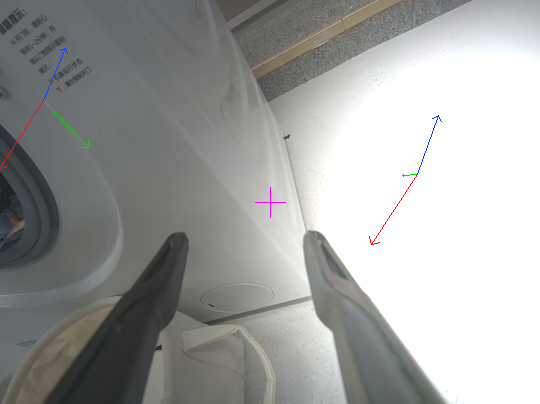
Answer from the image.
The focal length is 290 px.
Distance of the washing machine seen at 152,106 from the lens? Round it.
Roughly 19 centimetres.
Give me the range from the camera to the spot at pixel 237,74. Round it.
47 centimetres from the camera.
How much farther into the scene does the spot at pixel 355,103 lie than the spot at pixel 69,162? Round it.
49 centimetres behind.
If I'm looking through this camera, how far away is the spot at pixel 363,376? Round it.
About 6 centimetres from the camera.
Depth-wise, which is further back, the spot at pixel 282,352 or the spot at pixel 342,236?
It's the spot at pixel 342,236.
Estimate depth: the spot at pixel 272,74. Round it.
The camera is 81 centimetres from the spot at pixel 272,74.
